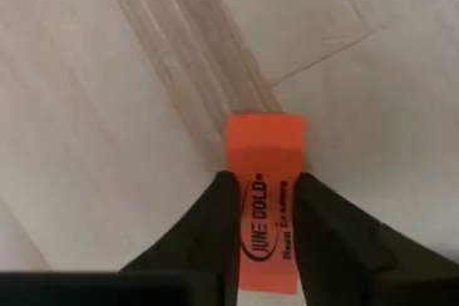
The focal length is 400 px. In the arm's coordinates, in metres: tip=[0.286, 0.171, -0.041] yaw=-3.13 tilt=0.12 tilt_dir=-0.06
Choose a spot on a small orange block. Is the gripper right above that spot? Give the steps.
Small orange block: pixel (267, 162)
Spot straight below the gripper: (261, 187)
Gap right in the picture: about 0.001 m
Gap up in the picture: about 0.013 m
Picture right, in the arm's axes = (cos(yaw), sin(yaw)) = (cos(-3.13), sin(-3.13)) = (-1.000, -0.012)
Picture up, in the arm's axes = (-sin(yaw), cos(yaw)) = (0.012, -1.000)
Move = gap right * picture right + gap up * picture up = 0.001 * (-1.000, -0.012) + 0.013 * (0.012, -1.000) = (-0.001, -0.013) m
Target = tip + move = (0.286, 0.171) + (-0.001, -0.013) = (0.285, 0.158) m
Distance to move = sqrt((-0.001)^2 + (-0.013)^2) = 0.013 m
Lined up (within 0.02 m)? 0.013 < 0.02, so yes
